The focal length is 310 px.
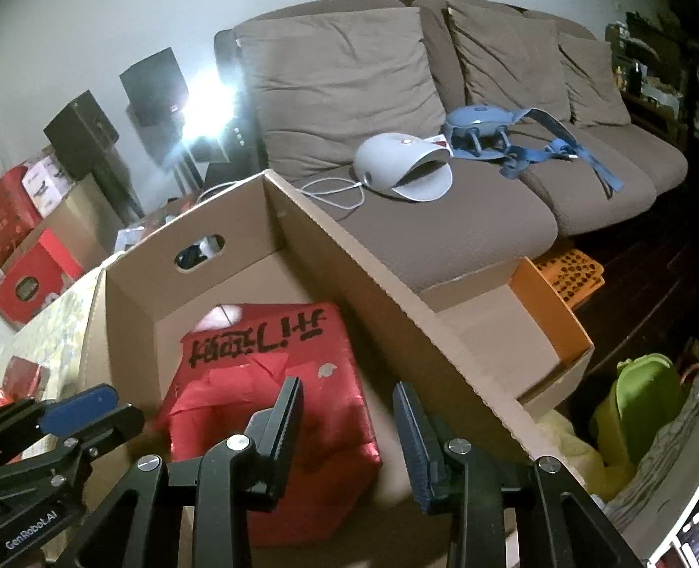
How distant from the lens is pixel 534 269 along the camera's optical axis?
54.0 cm

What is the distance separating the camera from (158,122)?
0.714 meters

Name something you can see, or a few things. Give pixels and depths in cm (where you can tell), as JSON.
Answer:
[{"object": "green container", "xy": [640, 404]}, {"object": "smaller orange-lined box", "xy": [551, 314], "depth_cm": 51.5}, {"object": "brown sofa", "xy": [456, 214], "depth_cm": 55.9}, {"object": "blue strapped gadget", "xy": [486, 130], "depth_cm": 67.1}, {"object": "bright lamp", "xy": [206, 105], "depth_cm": 45.8}]

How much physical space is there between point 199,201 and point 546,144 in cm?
85.9

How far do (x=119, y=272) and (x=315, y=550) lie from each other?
0.345 metres

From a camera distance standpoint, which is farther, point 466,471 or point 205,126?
point 205,126

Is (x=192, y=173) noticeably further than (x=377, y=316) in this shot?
Yes

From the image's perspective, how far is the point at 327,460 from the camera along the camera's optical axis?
6.79 inches

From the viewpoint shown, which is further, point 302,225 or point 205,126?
point 205,126

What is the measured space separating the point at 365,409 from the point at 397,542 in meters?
0.100

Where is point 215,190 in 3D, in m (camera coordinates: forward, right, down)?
(0.433, -0.207, -0.148)

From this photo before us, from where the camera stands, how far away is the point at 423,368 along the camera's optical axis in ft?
0.524

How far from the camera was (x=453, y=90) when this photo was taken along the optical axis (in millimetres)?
822

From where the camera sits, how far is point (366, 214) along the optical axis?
1.928 feet

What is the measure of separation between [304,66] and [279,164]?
0.934 ft

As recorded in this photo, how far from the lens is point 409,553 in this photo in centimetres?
14.0

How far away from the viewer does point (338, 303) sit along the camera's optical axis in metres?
0.277

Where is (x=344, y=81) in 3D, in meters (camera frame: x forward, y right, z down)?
(0.678, -0.013, -0.531)
